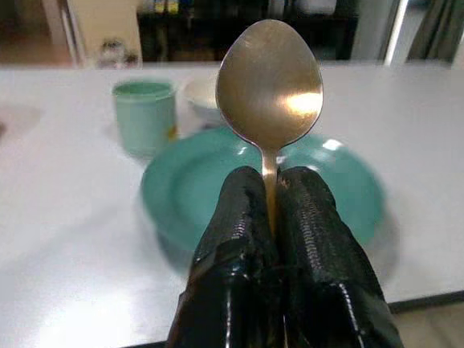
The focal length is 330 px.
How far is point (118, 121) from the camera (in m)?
0.392
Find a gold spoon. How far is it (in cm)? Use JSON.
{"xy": [270, 92], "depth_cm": 12.2}
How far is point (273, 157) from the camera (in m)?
0.118
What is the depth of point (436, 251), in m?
0.288
